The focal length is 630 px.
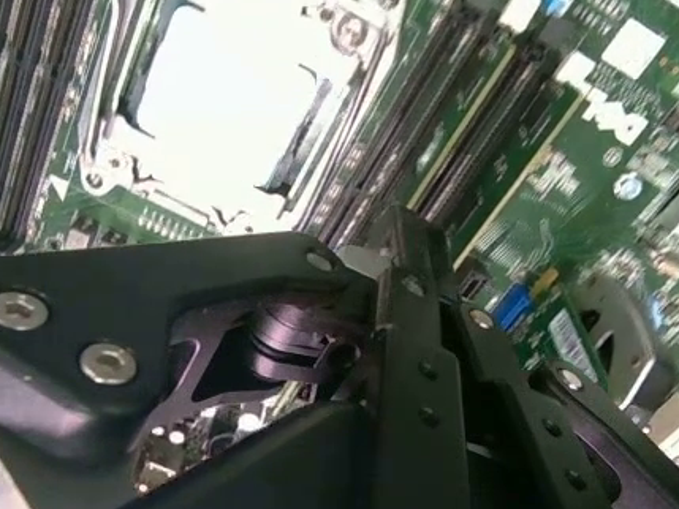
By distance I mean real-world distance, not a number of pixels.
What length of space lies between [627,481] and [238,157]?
5.40 inches

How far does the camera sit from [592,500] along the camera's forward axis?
8.2 cm

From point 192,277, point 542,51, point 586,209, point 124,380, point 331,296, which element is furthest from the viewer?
point 586,209

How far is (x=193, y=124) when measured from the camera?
18.8cm

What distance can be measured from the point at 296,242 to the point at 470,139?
86 mm

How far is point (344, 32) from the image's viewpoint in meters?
0.174

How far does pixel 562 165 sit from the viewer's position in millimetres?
192

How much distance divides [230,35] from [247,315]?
9.7cm

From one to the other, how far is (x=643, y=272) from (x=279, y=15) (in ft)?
0.469

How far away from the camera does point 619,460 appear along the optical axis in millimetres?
106

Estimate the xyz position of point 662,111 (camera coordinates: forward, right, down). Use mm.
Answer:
(182, 95, -42)

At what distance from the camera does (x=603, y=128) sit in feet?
0.609

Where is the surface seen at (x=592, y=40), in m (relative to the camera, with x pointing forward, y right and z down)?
(0.174, 0.071, -0.060)

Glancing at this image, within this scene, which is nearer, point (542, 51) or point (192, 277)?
point (192, 277)

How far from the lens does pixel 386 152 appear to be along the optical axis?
19.3cm

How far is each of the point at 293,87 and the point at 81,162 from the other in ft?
0.246

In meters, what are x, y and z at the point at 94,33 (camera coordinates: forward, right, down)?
(0.183, -0.070, -0.063)

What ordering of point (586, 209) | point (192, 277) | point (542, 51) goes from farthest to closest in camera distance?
point (586, 209), point (542, 51), point (192, 277)

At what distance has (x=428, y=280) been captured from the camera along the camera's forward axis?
0.443ft

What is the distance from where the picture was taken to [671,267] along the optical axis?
0.203 m

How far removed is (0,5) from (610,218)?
192 millimetres

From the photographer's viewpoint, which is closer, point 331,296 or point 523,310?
point 331,296

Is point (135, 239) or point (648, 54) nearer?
point (648, 54)
